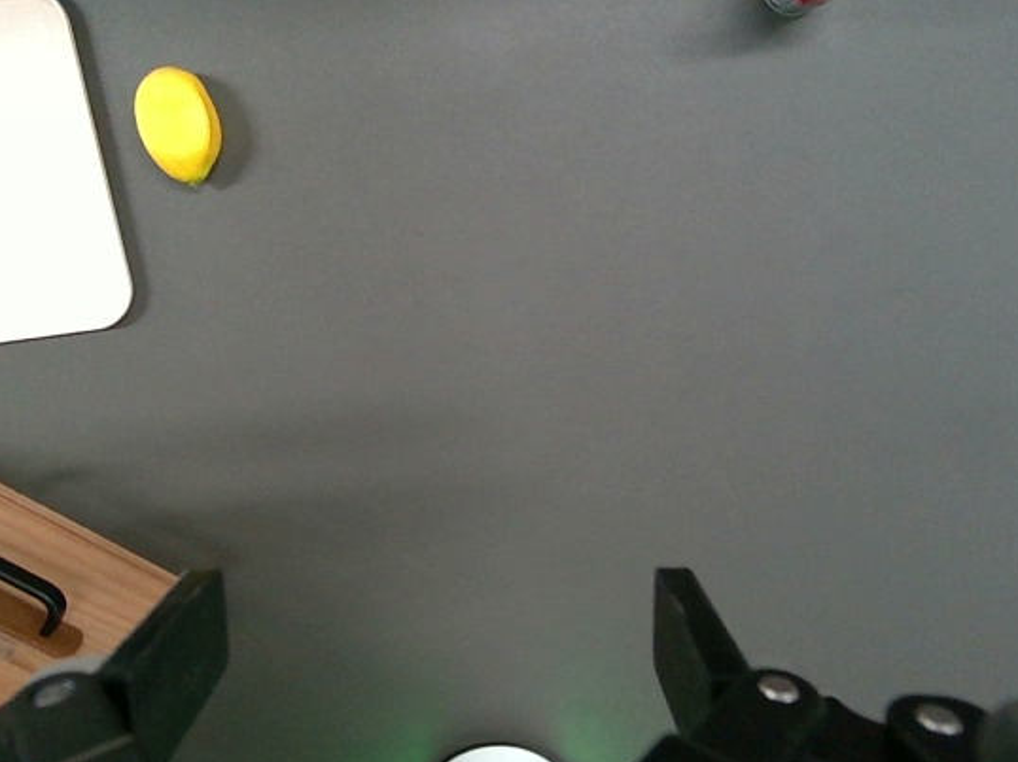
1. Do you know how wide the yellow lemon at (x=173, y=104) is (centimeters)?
5.9cm
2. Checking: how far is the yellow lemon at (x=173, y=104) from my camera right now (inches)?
21.1in
